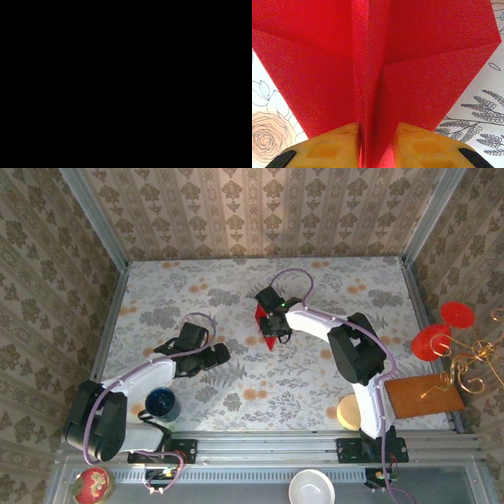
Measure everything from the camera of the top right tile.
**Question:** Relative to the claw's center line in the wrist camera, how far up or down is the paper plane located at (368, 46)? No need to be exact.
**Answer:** Up by 4 centimetres.

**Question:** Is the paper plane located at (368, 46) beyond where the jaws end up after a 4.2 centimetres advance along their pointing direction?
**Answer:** Nope.

